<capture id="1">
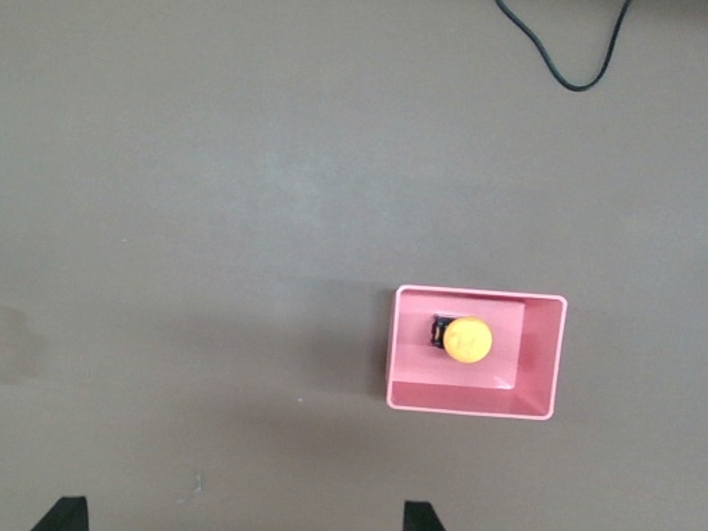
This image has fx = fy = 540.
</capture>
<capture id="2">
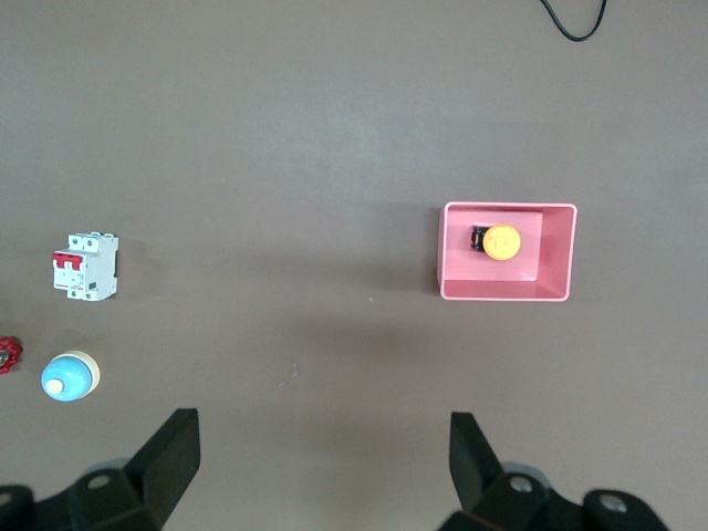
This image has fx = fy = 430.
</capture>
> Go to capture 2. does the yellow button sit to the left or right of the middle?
right
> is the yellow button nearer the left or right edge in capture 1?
right
